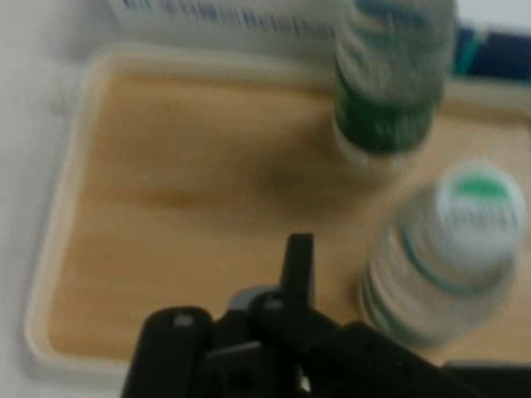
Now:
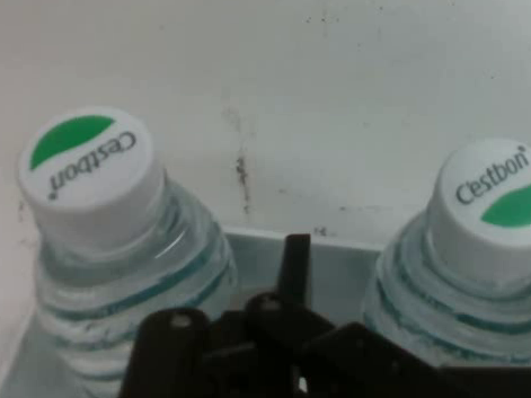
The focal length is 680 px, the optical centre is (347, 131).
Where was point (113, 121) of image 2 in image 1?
out of view
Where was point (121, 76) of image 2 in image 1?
out of view
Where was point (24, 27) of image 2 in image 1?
out of view
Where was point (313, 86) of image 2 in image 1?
out of view
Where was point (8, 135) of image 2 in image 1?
out of view
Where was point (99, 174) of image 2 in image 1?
out of view
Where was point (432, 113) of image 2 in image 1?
out of view
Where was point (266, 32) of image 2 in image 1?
out of view
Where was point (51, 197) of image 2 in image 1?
out of view
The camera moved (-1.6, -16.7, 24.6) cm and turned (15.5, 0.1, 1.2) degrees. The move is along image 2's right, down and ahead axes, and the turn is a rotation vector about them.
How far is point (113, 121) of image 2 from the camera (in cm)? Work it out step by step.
Same point in image 1: out of view, so can't triangulate
Estimated depth ≈ 16.7 cm
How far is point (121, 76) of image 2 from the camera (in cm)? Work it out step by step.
Same point in image 1: out of view, so can't triangulate
Estimated depth ≈ 43.2 cm
